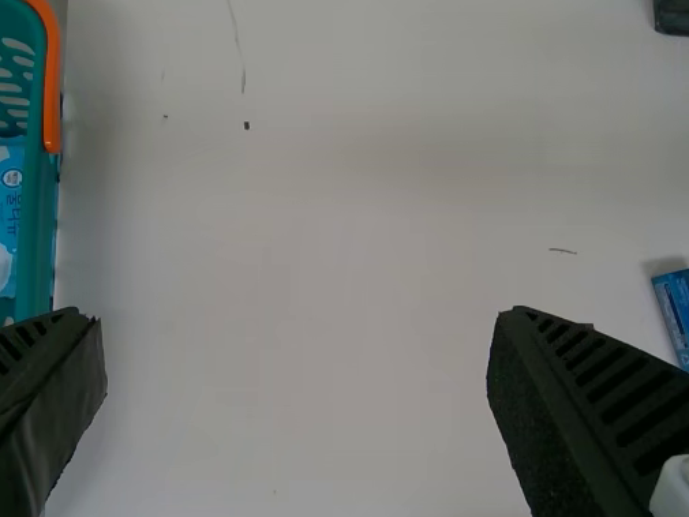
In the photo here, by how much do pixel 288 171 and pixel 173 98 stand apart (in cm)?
9.9

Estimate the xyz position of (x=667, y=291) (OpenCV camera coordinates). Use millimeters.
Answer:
(243, 25, 401)

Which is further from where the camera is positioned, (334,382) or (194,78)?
(194,78)

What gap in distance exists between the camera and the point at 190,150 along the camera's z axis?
383 millimetres

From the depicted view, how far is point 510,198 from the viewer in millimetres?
415

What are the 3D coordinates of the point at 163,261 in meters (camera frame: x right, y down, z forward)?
(-0.125, 0.002, 0.362)

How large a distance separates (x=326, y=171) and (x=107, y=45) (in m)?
0.187

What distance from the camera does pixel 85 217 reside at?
1.183 feet

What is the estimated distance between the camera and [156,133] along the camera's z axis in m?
0.382

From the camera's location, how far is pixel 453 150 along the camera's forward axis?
0.416 m

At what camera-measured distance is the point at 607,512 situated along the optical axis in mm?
66

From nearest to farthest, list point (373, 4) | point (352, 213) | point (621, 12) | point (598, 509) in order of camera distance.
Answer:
point (598, 509) < point (352, 213) < point (373, 4) < point (621, 12)

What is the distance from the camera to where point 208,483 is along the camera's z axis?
1.099ft

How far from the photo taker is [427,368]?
1.229ft

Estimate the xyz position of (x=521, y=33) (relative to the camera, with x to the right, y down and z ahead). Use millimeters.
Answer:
(148, -187, 450)

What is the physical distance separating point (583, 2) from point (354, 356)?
1.199 feet

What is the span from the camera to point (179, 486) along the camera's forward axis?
0.332m

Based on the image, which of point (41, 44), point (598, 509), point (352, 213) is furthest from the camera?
point (352, 213)

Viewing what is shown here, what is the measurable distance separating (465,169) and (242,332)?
0.209m

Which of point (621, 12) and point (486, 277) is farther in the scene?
point (621, 12)

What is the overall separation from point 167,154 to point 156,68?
0.224ft

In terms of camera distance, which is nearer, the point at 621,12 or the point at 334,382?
the point at 334,382

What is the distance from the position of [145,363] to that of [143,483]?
76 millimetres
